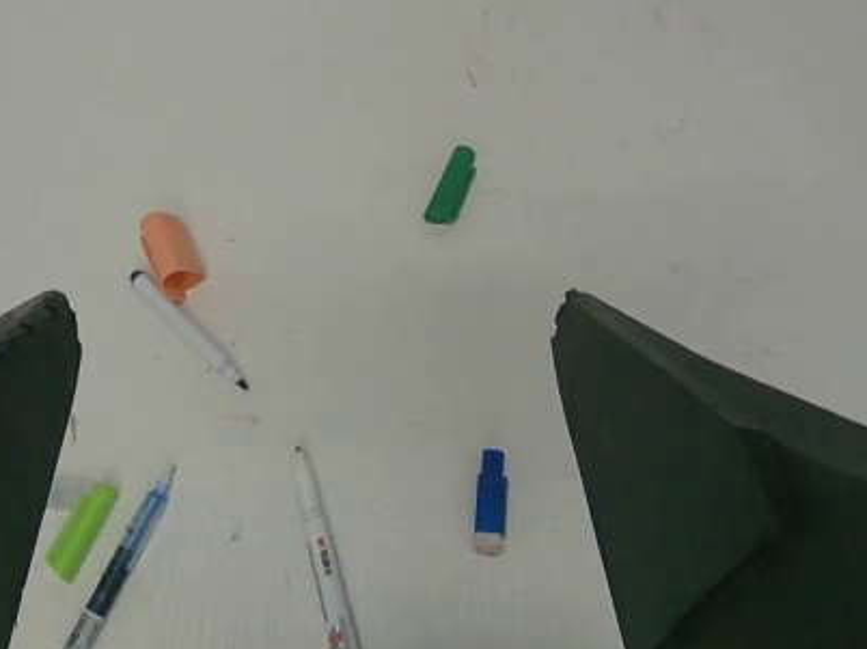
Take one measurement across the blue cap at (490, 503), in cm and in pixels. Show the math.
True span ≈ 4.1 cm
Endpoints: (488, 555), (494, 449)
Apparent span = √((494 - 488)² + (555 - 449)²) = 106 px
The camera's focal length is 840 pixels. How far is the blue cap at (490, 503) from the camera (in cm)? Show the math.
Distance = focal length × true span / apparent span = 840 × 4.1 / 106 = 32.5 cm
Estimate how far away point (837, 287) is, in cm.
34.9
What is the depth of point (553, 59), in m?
0.432
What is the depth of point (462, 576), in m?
0.331
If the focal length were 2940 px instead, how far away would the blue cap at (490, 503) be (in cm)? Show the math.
Distance = focal length × true span / apparent span = 2940 × 4.1 / 106 = 113.7 cm
